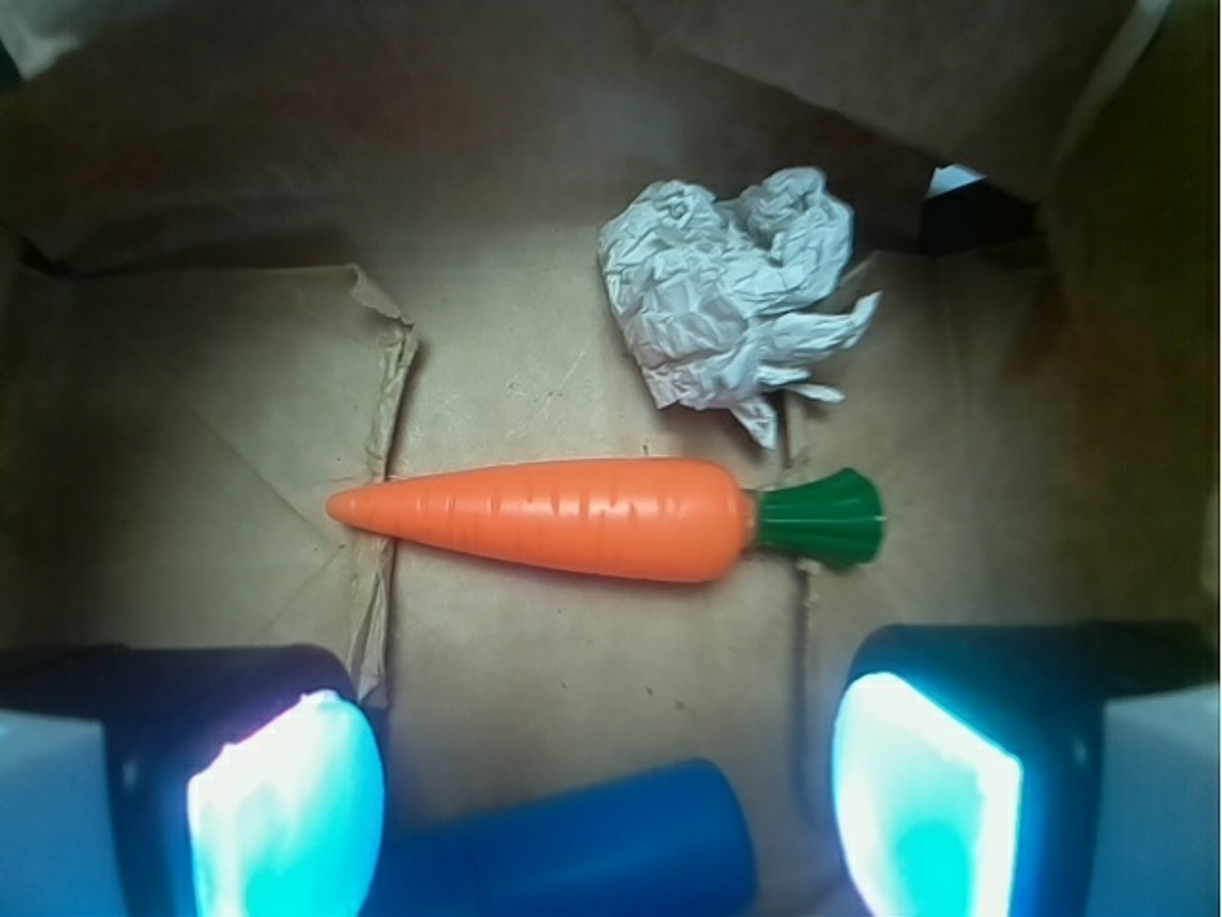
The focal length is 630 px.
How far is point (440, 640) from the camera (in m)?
0.15
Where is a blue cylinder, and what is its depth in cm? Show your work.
Position in the image: (573, 849)
Opposite edges: (394, 838), (749, 838)
Span in the image = 749 - 394 = 355 px
Real span ≈ 7.5 cm
Distance from the camera = focal length · real span / span in the image = 630 · 7.5 / 355 = 13.3 cm
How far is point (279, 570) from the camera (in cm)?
15.1
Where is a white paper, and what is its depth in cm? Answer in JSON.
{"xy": [726, 306], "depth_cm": 12.3}
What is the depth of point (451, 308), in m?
0.17
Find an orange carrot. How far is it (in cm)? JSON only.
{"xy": [554, 522], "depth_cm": 14.1}
